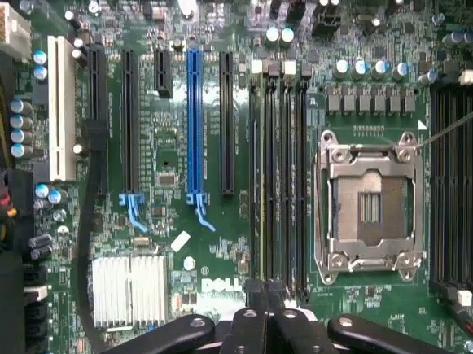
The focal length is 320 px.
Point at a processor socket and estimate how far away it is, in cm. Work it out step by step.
Location: (367, 196)
Opposite edges: (367, 146), (370, 270)
Size in the image = √((370 − 367)² + (270 − 146)²) = 124 px
Actual size ≈ 8.3 cm
Depth = focal length × actual size / size in the image = 320 × 8.3 / 124 = 21.4 cm
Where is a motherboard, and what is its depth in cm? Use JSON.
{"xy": [269, 120], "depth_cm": 21.1}
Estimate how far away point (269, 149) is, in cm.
21.1
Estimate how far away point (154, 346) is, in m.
0.09
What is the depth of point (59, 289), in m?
0.21
